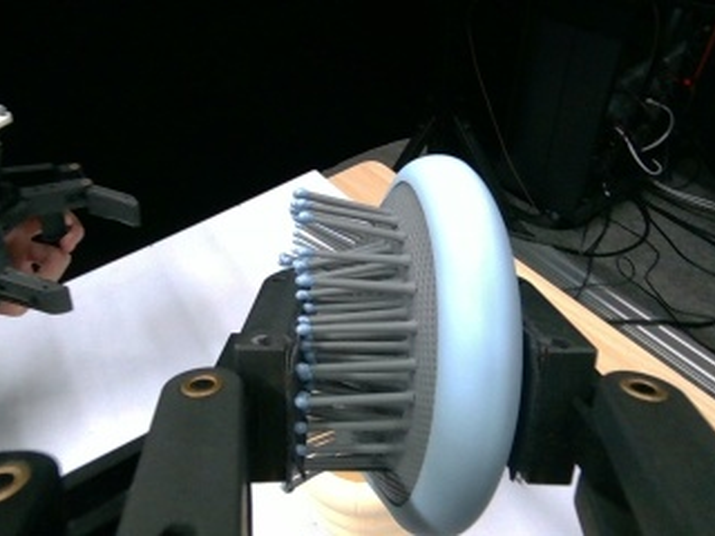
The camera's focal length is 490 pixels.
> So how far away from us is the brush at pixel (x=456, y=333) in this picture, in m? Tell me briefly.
Looks like 0.073 metres.
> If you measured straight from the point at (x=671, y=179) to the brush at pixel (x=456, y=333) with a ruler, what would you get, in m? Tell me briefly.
The distance is about 1.950 metres.
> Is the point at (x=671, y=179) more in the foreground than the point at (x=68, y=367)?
No
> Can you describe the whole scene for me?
A black gripper holds a light blue hairbrush with grey bristles above a wooden table partly covered by a white sheet. At the left, a hand is visible beside another black gripper-like device. The background is dark, with loose cables and black equipment on the right.
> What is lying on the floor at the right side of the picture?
Several loose dark cables are lying on the floor there.
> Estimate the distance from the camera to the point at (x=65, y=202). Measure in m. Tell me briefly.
The depth is 0.359 metres.
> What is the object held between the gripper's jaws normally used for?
Brushing or detangling hair
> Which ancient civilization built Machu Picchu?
The Inca
